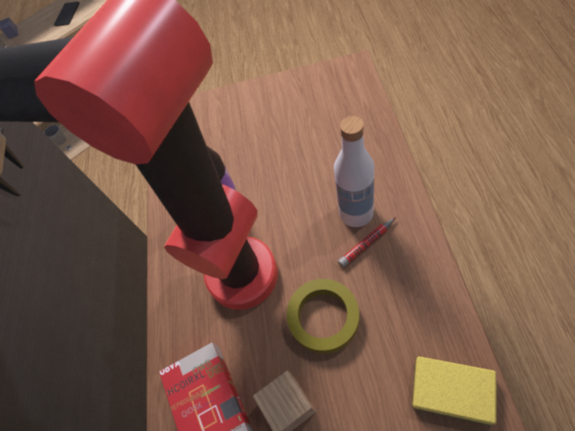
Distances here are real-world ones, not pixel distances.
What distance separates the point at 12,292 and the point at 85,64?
2.257ft

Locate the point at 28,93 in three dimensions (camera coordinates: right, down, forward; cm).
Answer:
(-21.7, -10.2, 35.4)

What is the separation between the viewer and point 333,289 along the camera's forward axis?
66.4cm

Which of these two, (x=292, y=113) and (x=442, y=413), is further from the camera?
(x=292, y=113)

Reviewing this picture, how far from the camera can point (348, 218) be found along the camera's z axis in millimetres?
716

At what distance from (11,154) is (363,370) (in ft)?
2.319

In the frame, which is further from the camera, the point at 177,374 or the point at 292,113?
the point at 292,113

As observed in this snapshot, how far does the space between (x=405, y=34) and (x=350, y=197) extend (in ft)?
5.954

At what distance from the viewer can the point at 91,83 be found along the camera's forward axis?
0.275m

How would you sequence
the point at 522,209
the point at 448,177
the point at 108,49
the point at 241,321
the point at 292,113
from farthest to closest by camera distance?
the point at 448,177 > the point at 522,209 > the point at 292,113 > the point at 241,321 > the point at 108,49

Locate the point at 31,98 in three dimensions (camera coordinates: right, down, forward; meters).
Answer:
(-0.215, -0.098, 0.356)

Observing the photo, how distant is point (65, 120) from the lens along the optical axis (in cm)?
32.9

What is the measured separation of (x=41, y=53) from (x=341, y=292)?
494mm

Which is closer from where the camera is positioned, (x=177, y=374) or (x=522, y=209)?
(x=177, y=374)

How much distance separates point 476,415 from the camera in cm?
54.7

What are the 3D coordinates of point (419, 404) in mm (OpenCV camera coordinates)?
(176, 252, 564)

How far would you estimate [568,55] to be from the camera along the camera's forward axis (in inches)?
75.10

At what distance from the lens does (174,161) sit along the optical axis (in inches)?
15.05

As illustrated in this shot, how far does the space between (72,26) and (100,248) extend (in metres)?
1.116

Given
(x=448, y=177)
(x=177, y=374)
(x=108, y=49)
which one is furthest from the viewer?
(x=448, y=177)

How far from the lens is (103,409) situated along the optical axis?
0.994 meters

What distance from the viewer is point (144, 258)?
4.643ft

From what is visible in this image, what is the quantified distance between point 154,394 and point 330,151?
0.526m
